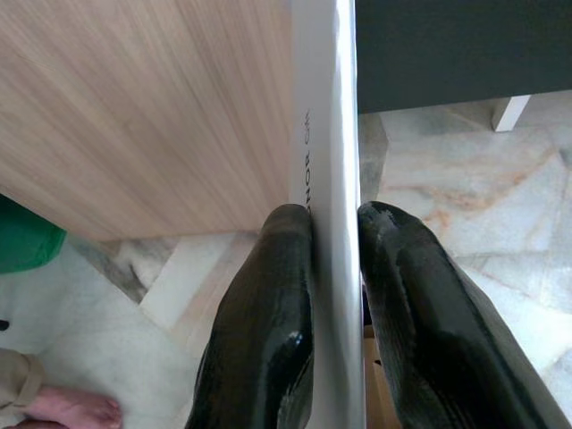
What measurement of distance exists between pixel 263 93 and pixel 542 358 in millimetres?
651

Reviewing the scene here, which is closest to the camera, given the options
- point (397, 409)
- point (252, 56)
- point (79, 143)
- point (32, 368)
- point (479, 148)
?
point (397, 409)

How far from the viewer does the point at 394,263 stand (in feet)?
0.22

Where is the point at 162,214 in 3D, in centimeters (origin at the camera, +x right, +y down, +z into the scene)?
(-23.7, 0.4, 69.2)

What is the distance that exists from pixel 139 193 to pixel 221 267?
0.28 meters

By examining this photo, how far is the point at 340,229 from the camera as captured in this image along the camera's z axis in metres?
0.08

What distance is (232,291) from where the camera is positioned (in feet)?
0.21

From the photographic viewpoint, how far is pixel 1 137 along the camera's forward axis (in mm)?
486

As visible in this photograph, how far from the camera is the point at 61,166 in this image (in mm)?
547

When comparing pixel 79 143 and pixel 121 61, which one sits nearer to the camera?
pixel 121 61

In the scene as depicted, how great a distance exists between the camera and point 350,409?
74 millimetres

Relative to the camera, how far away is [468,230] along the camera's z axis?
75.7 cm

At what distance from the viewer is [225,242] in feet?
2.78

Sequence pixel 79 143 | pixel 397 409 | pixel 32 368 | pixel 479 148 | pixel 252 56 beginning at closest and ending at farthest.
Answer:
pixel 397 409 < pixel 252 56 < pixel 79 143 < pixel 32 368 < pixel 479 148

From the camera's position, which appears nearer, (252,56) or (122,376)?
(252,56)

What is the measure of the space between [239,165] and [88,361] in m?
0.61

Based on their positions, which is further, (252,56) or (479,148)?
(479,148)

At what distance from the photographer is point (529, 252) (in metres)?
0.71

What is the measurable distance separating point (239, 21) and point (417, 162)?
625mm

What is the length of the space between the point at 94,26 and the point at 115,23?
21 mm

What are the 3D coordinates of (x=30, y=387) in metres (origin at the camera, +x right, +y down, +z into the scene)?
(-0.456, 0.313, 0.647)

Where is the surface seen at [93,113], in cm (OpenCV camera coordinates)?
(-23.8, -12.1, 44.6)

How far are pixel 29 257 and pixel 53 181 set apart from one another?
43.7cm
